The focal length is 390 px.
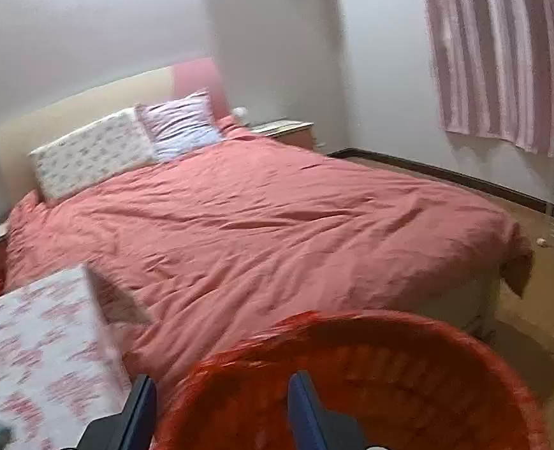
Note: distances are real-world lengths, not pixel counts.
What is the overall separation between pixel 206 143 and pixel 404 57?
1516 millimetres

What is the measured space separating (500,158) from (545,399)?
1652mm

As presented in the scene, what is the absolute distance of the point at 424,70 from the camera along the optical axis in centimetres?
240.1

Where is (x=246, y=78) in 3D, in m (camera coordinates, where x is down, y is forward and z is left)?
(-1.034, 2.635, 0.188)

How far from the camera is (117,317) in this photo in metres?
0.57

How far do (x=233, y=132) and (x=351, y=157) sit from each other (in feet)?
4.19

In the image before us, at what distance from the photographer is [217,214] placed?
4.295 ft

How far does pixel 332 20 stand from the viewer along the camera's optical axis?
286.0cm

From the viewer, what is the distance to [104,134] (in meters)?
2.01

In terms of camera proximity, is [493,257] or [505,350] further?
[505,350]

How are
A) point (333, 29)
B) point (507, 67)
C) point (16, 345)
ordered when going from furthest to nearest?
point (333, 29), point (507, 67), point (16, 345)

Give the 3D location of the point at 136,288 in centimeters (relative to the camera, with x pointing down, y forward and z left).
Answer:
(15.1, 91.3, 34.5)

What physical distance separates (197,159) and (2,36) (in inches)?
56.81

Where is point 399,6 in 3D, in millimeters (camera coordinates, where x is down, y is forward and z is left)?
(-1527, 2334, -878)

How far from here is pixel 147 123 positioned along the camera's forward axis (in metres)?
2.17

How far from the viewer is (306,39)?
281.7cm

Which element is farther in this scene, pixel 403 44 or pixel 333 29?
pixel 333 29

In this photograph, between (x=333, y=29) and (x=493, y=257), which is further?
(x=333, y=29)

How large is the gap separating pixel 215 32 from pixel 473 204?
6.806 ft

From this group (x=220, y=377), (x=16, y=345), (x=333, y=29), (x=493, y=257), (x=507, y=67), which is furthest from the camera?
(x=333, y=29)

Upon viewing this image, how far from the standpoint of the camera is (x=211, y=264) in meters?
0.99

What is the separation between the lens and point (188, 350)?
26.45 inches

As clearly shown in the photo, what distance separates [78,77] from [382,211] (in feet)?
6.36
